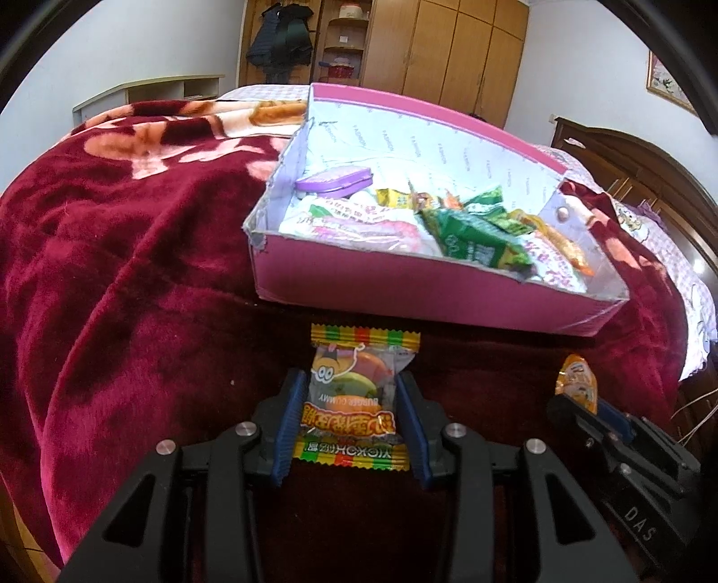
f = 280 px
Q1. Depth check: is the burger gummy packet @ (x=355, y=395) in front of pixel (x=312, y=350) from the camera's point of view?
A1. Yes.

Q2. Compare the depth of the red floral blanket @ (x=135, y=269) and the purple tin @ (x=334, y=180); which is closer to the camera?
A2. red floral blanket

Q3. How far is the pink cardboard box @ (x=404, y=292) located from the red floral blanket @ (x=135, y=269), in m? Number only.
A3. 0.151

